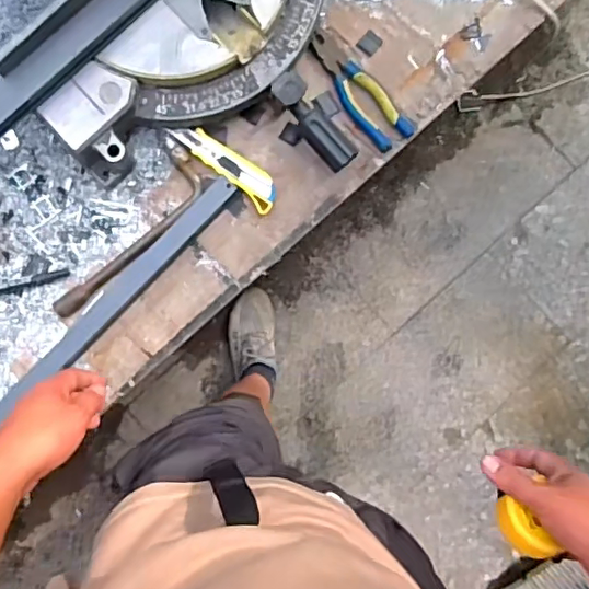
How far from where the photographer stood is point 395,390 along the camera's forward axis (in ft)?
4.991

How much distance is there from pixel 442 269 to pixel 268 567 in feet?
3.922

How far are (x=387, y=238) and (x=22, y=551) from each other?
1135 mm

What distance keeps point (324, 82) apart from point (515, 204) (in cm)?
90.0

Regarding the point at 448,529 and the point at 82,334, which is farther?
the point at 448,529

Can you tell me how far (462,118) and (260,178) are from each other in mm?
937

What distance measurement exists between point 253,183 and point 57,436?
0.379m

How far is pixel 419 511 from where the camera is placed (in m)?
1.518

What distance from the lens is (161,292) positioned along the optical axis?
0.775 m

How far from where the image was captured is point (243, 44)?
0.729 metres

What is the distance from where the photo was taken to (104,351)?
771mm

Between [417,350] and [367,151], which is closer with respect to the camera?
[367,151]

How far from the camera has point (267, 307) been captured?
146.2cm

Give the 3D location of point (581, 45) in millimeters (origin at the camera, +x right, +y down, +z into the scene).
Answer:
(705, -620, 1590)

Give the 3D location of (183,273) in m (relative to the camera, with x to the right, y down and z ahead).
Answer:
(-0.142, -0.028, 0.774)

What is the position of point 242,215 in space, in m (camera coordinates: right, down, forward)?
(-0.068, -0.102, 0.787)

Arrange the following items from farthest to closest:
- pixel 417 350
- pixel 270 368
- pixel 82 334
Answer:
pixel 417 350 → pixel 270 368 → pixel 82 334

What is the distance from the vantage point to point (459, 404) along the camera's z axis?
5.009ft

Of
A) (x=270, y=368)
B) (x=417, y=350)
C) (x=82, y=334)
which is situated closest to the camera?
(x=82, y=334)

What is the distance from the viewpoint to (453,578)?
151.9 centimetres

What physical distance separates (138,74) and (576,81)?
4.111 feet

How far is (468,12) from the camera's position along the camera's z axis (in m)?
0.815

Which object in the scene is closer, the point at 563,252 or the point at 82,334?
the point at 82,334
